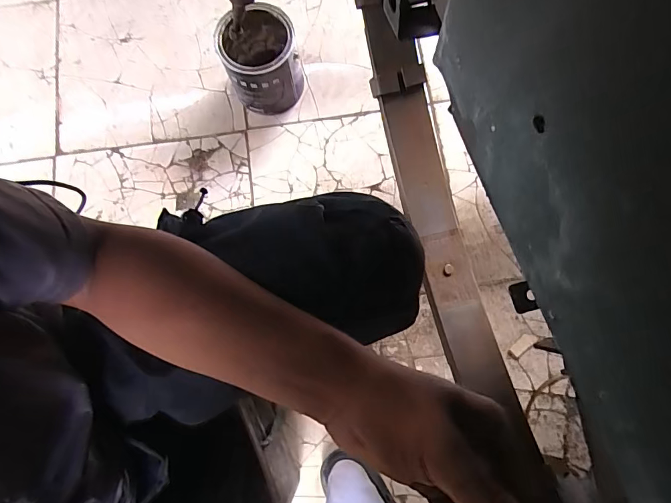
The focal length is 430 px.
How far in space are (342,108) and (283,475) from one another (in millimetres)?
709

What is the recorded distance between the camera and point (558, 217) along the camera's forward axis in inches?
5.23

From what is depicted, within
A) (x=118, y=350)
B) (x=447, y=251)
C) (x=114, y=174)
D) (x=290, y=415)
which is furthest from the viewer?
(x=114, y=174)

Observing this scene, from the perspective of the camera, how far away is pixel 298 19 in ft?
3.272

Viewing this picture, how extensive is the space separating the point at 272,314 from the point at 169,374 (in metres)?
0.147

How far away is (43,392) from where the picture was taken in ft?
1.081

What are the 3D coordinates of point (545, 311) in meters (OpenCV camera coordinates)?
(0.080, 0.023, 0.161)

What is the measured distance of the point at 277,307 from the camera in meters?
0.286

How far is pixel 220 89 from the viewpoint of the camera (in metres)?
0.899

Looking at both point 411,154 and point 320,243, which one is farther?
point 411,154

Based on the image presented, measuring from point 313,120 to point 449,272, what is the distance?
0.488 metres

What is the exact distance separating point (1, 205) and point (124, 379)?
0.187m

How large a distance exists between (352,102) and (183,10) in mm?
428

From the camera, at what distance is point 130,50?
36.01 inches

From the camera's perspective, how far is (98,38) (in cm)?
91.3

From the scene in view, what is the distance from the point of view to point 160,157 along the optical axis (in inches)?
34.55

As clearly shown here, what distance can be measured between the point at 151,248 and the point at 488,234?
2.241 ft

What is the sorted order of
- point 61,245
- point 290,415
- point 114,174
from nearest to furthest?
point 61,245 < point 290,415 < point 114,174

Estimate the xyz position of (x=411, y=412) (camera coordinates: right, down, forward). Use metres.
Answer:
(0.040, 0.083, 0.222)

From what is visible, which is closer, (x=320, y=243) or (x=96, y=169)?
(x=320, y=243)

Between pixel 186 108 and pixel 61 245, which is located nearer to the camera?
pixel 61 245

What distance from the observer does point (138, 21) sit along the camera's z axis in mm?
914

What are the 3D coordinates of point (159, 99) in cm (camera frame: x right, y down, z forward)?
(-37.1, -32.1, 90.6)
